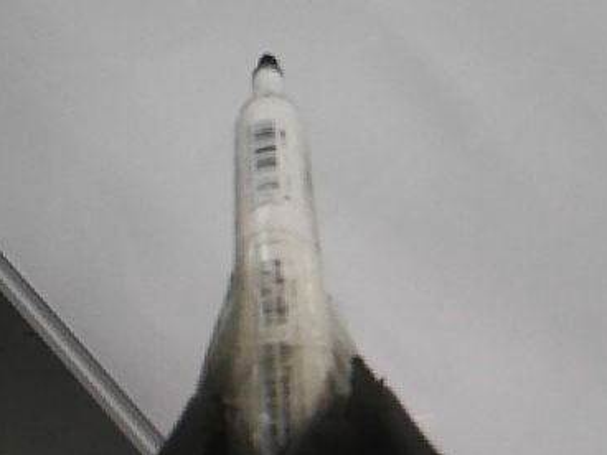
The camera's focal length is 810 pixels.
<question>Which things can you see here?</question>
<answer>A marker, dark gripper parts, a pale board with a metallic-looking edge</answer>
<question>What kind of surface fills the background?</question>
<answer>It is a smooth, plain, pale grey-white surface with a metallic-looking edge at the lower left.</answer>
<question>From this vantage point, how far off is the whiteboard seen at (550,185) in cm? Leave out the unit.</question>
<answer>30.7</answer>
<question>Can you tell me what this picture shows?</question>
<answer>A white marker with a black tip is held by a gripper, pointing away from the camera in front of a pale, blank board.</answer>
